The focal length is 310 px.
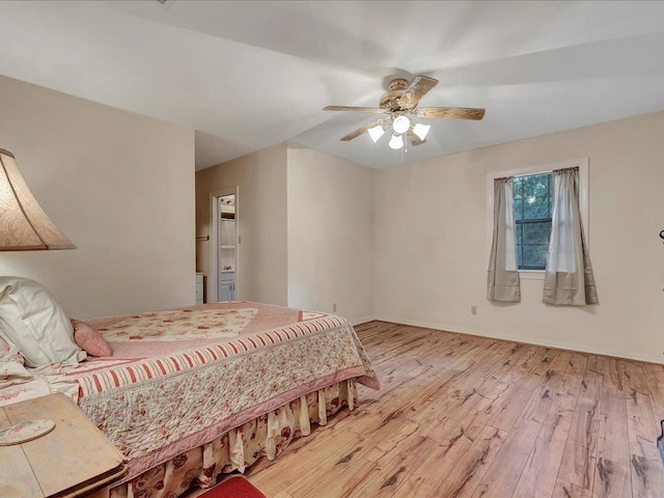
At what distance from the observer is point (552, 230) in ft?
11.9

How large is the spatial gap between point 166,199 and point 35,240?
7.75ft

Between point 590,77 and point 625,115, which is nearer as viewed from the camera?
point 590,77

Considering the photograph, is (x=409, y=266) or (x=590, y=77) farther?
(x=409, y=266)

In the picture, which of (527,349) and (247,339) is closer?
(247,339)

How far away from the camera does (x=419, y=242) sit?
4.70 metres

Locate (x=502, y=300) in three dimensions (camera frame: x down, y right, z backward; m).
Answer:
(0.64, 2.13, -3.92)

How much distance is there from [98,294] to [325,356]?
2.11 m

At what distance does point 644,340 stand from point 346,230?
351 cm

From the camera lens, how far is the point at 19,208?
97cm

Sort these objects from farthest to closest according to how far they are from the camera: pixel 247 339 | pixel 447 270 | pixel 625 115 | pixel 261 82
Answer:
1. pixel 447 270
2. pixel 625 115
3. pixel 261 82
4. pixel 247 339

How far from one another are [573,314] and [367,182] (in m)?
3.21

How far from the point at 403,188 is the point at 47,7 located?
13.6 ft

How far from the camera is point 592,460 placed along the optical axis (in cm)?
171

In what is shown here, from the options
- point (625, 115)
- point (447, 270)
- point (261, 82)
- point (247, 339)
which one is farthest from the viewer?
point (447, 270)

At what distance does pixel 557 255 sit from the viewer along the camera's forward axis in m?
3.59

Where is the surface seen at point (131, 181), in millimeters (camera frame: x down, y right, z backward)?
(-631, -1863, -2922)

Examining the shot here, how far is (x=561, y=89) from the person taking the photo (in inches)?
105

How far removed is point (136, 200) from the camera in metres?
2.96

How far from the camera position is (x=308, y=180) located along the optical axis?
412 centimetres

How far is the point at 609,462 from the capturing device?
66.3 inches

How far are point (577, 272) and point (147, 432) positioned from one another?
408 cm

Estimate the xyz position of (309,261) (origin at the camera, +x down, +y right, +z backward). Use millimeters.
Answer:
(170, -292, -4125)
